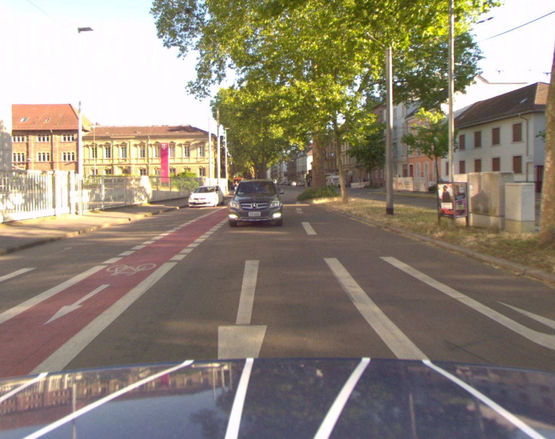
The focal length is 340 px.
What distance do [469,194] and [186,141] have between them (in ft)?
189

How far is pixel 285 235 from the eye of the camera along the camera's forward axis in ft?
34.8

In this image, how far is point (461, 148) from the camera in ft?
148

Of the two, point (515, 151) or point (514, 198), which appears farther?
point (515, 151)

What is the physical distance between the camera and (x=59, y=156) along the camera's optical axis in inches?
2336

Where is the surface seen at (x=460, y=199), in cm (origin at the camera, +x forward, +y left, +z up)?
(889, -448, 54)

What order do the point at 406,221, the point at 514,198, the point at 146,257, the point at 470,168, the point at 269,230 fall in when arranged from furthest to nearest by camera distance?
the point at 470,168 → the point at 406,221 → the point at 269,230 → the point at 514,198 → the point at 146,257

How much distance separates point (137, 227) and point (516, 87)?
56.0 m

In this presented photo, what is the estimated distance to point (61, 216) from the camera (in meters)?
14.6

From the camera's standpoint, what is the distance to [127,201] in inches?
796

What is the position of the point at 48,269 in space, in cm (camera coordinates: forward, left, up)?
(684, 474, -103)

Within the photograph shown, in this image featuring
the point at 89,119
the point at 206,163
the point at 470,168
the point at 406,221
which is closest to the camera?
the point at 406,221

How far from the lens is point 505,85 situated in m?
49.0

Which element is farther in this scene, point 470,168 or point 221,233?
point 470,168

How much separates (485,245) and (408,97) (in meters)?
20.0

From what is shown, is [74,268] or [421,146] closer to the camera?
[74,268]

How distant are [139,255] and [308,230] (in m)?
5.74

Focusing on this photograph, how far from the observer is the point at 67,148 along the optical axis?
59.4 metres

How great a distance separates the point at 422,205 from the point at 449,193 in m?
15.7

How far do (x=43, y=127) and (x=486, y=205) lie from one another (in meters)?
70.4

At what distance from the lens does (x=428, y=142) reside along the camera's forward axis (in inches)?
1708

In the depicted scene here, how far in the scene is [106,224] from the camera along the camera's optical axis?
13.6 meters

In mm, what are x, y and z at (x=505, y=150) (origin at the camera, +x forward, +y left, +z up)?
(37904, -23873, 7420)
